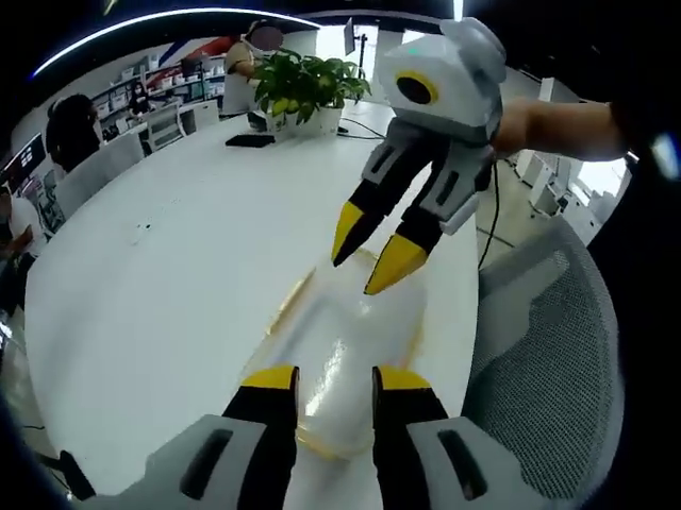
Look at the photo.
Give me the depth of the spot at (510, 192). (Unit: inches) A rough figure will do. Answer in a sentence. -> Seen from the camera, the spot at (510, 192) lies at a depth of 102 inches.
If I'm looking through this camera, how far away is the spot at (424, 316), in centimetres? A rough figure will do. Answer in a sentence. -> The distance between the lens and the spot at (424, 316) is 26 centimetres.
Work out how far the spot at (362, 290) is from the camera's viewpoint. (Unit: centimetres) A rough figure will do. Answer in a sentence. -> The camera sees the spot at (362, 290) at a depth of 28 centimetres.
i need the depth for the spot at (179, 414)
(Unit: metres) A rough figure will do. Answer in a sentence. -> The depth of the spot at (179, 414) is 0.15 metres.
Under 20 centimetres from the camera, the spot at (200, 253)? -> No
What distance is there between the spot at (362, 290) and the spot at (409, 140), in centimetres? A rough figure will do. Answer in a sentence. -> The distance from the spot at (362, 290) to the spot at (409, 140) is 19 centimetres.
